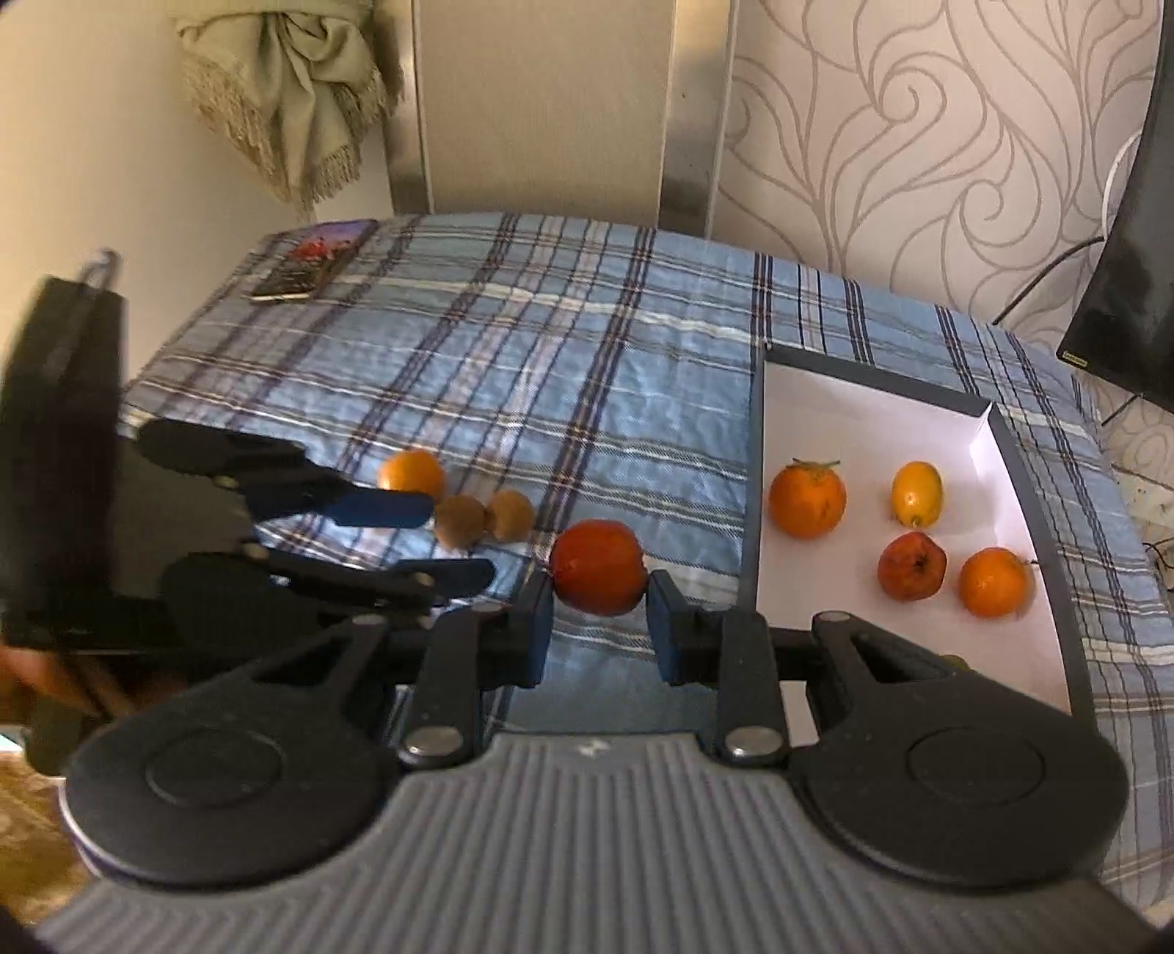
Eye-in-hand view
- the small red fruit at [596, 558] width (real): 0.024 meters
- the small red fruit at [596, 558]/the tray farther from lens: the tray
